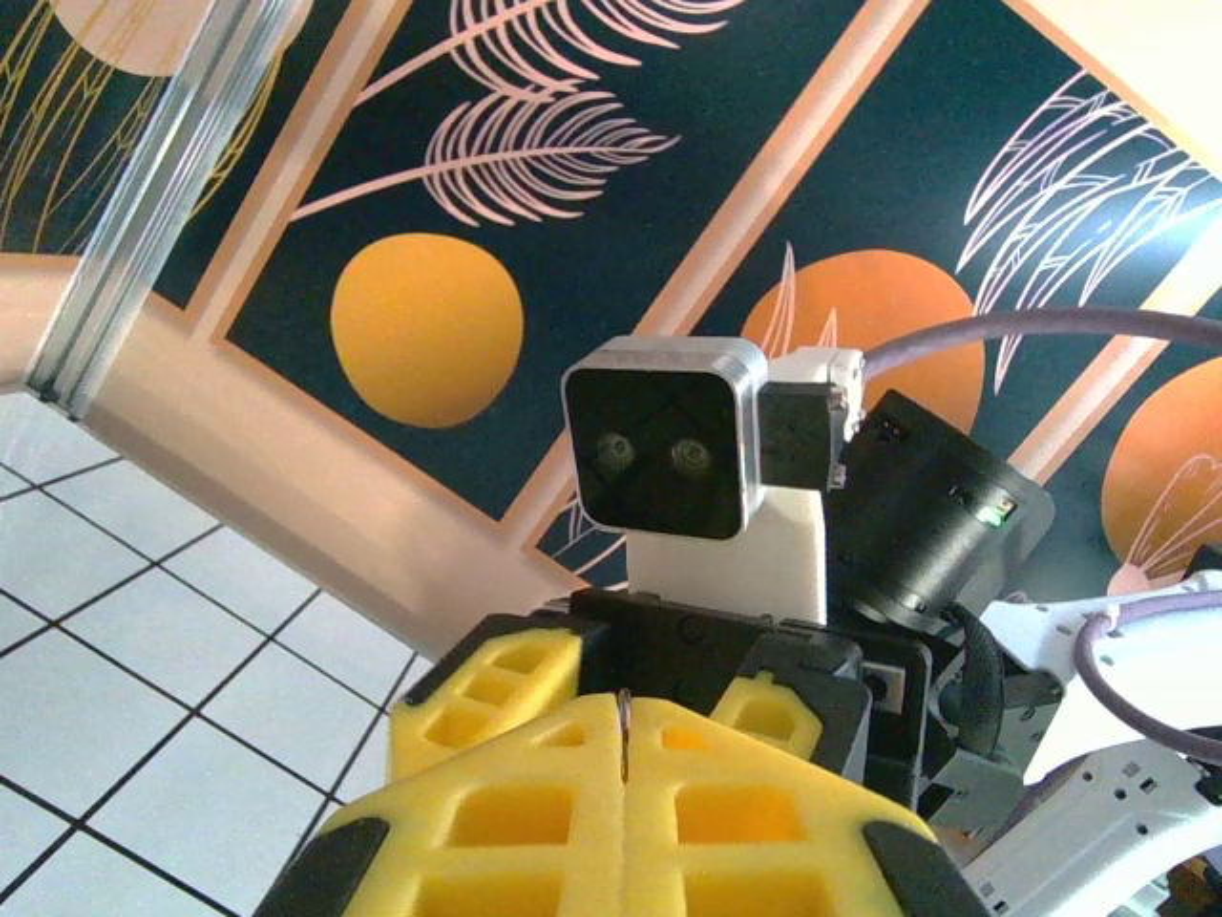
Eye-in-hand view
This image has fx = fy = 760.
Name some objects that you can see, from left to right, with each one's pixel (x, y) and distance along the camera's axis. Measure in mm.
1. clear plastic strip: [172, 163]; 639 mm
2. silver depth camera: [663, 430]; 170 mm

